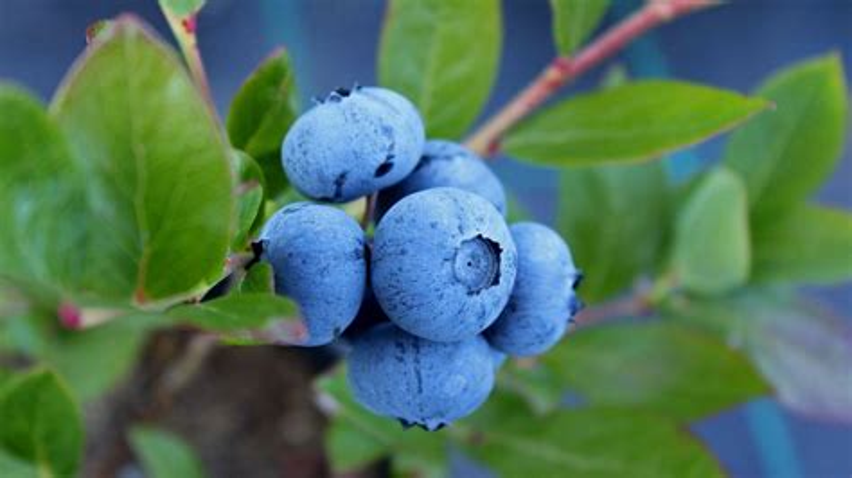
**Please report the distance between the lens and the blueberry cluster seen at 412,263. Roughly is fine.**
The z-distance from the camera to the blueberry cluster seen at 412,263 is 15 centimeters.

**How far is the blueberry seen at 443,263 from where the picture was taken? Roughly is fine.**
Along the camera's viewing axis, the blueberry seen at 443,263 is 15 centimeters out.

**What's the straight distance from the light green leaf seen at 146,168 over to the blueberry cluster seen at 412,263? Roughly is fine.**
In the real scene, the light green leaf seen at 146,168 and the blueberry cluster seen at 412,263 are separated by 3 centimeters, point to point.

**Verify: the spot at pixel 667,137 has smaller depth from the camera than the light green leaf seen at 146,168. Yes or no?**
No

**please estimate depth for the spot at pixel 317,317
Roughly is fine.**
The spot at pixel 317,317 is at a depth of 15 centimeters.

